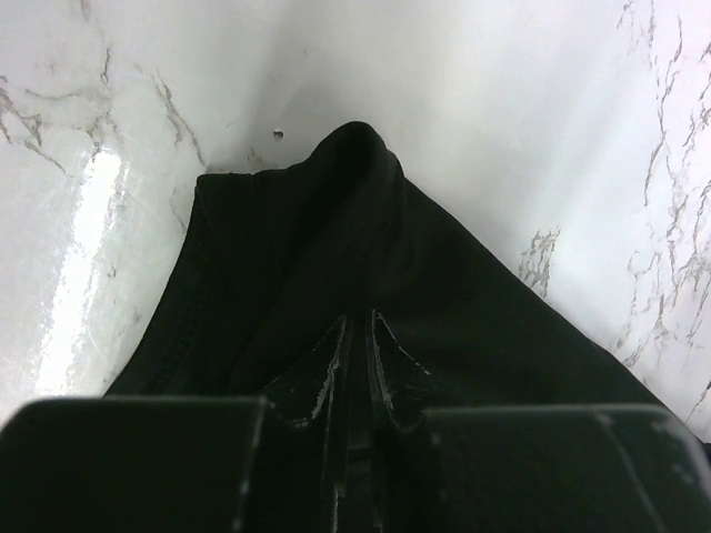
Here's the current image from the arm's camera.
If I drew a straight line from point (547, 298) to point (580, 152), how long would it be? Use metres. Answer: 0.059 metres
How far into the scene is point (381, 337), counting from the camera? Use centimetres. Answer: 11.9 centimetres
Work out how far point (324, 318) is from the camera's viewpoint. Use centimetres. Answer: 15.0 centimetres
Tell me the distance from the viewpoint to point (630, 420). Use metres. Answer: 0.033 metres
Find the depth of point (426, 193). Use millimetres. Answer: 149 millimetres
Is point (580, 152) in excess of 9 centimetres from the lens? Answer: yes
